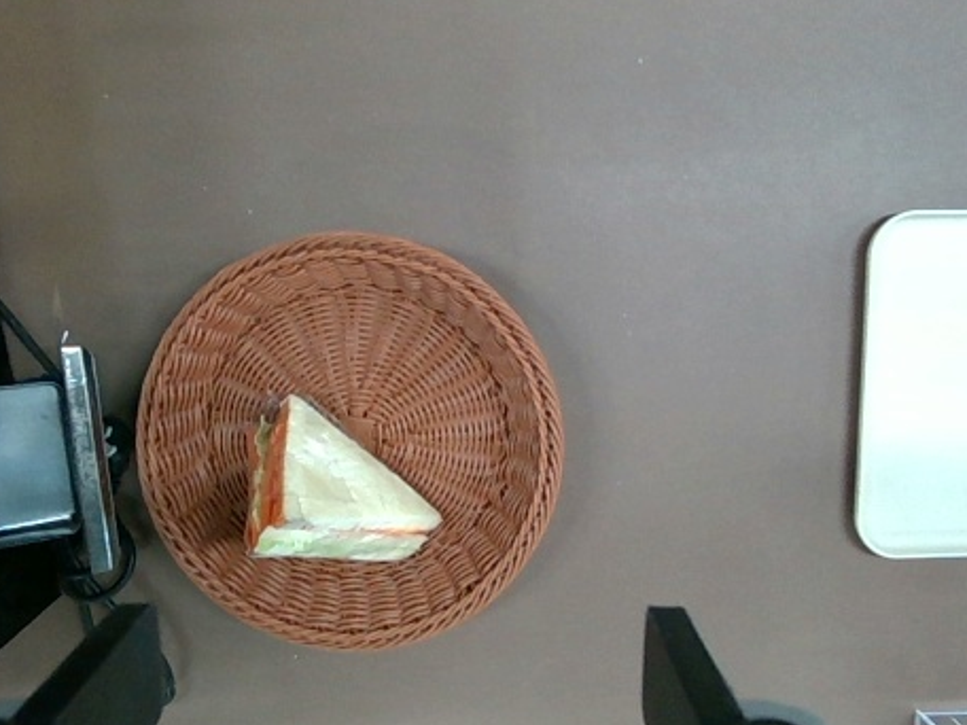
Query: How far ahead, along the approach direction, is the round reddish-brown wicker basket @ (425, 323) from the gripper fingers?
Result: 43.3 cm.
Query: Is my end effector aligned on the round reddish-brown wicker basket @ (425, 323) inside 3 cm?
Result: Yes.
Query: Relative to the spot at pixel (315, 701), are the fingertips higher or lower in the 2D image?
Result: Higher.
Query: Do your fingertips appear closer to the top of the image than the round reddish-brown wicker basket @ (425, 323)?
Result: No.
